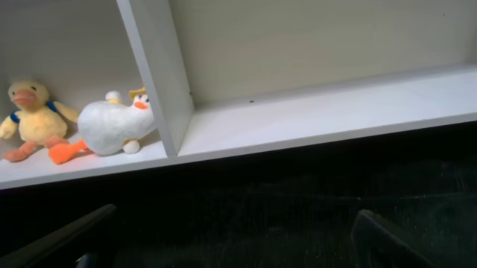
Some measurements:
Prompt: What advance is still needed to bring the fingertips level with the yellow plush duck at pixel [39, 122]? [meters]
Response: 0.273 m.

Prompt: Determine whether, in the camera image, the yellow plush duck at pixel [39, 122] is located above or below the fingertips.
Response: Above.

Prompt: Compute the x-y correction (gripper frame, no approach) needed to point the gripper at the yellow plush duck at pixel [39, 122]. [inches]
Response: Left by 12.7 in, down by 3.6 in.

